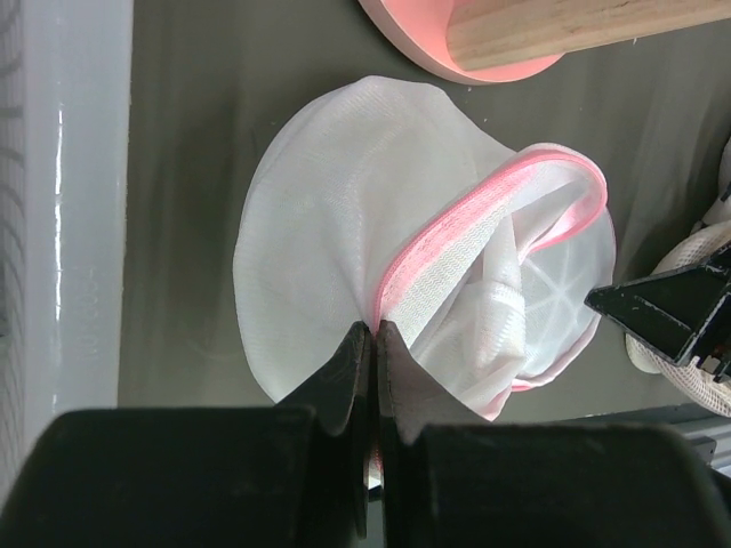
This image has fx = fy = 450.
**Question:** What is the distance between the point at (133, 297) and the point at (367, 71), measured point to point? (Unit: cm)
**Answer:** About 15 centimeters.

**Question:** What is the distance between the point at (372, 332) and the point at (48, 215), measured point to point? (Unit: cm)
**Answer:** About 9 centimeters.

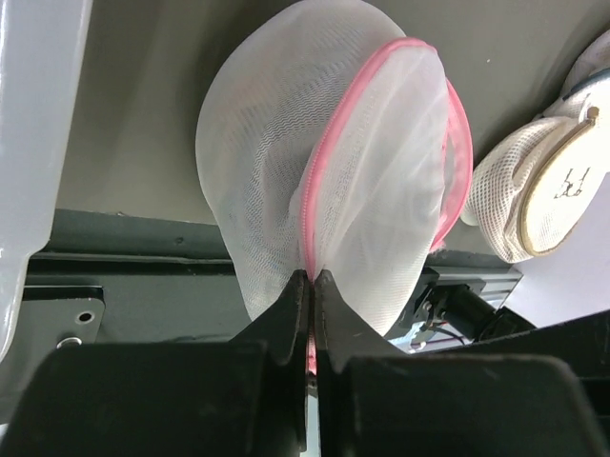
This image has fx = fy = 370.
**Question:** What is the distance between the point at (502, 331) and the point at (441, 261), measured point to point? (Unit: cm)
**Answer:** About 12 centimeters.

**Question:** What is the distance between the point at (108, 29) and the point at (21, 179), measured point to point? (Unit: cm)
**Answer:** About 12 centimeters.

